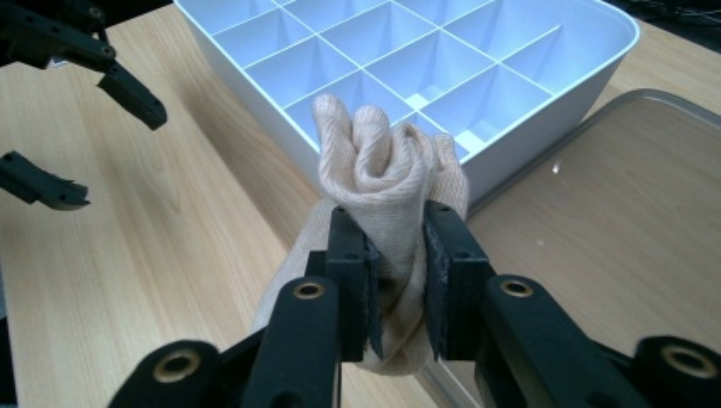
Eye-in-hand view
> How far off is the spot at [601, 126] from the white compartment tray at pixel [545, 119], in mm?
110 mm
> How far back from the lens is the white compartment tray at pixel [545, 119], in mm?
227 mm
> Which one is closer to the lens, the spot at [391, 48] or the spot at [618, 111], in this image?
the spot at [618, 111]
